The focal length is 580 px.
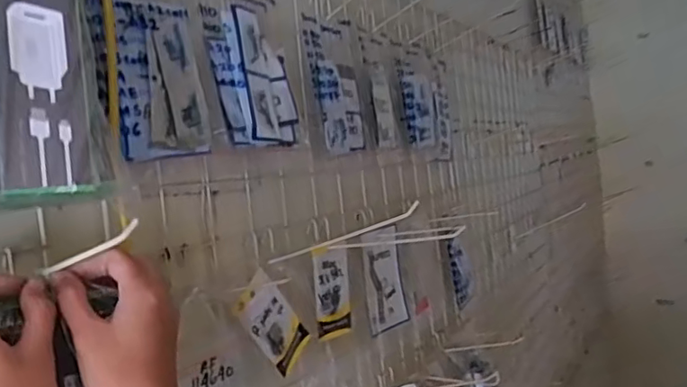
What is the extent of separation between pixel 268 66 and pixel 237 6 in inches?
2.52

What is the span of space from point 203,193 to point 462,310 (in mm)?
619

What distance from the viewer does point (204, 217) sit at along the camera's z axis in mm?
560

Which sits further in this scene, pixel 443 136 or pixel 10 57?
pixel 443 136

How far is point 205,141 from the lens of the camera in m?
0.513

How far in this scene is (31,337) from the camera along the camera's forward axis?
0.999 feet

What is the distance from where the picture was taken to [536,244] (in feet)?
5.066

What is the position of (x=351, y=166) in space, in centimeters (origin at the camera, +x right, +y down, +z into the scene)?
(1.0, -3.6, 75.1)

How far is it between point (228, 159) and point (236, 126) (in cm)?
5.0

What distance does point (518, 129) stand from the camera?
1.446 meters

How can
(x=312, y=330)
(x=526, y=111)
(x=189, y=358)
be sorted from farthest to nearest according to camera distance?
1. (x=526, y=111)
2. (x=312, y=330)
3. (x=189, y=358)

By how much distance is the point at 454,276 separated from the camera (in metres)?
0.999

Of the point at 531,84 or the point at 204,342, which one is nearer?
the point at 204,342

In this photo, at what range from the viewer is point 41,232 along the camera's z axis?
1.411ft

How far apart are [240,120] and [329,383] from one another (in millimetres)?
328

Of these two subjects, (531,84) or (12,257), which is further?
(531,84)

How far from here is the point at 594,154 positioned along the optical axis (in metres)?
2.275

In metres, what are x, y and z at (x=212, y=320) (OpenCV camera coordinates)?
(-0.119, 0.116, 0.524)

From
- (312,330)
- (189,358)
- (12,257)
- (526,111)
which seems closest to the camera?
(12,257)

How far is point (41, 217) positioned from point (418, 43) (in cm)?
66.7

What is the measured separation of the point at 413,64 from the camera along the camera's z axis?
0.889m

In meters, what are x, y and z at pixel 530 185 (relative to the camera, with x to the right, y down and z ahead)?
(0.492, -0.020, 1.519)

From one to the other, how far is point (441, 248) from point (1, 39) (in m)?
0.767
